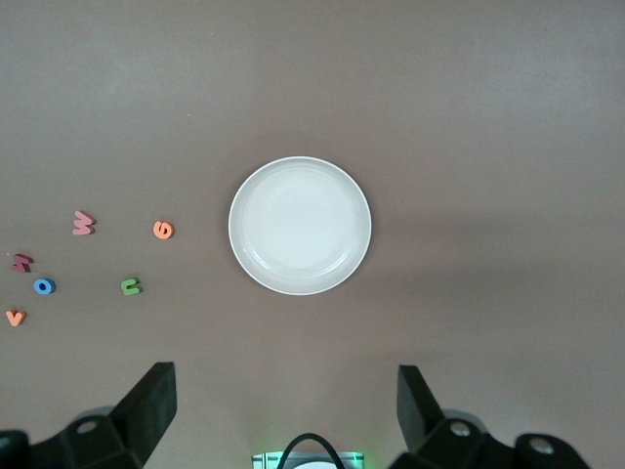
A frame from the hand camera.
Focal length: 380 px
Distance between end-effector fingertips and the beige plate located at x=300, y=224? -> 389 mm
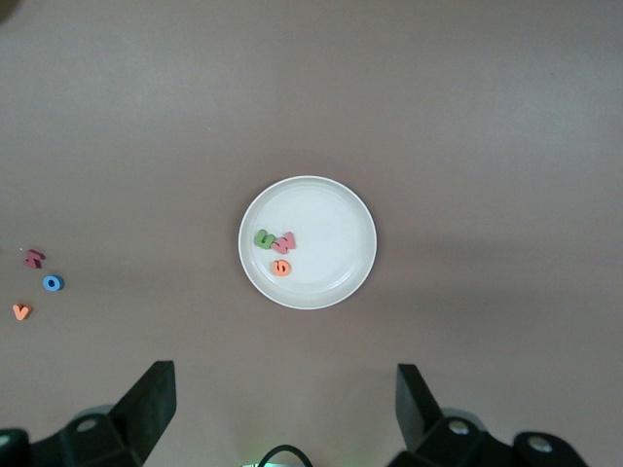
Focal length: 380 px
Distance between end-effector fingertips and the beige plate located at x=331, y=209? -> 400 mm
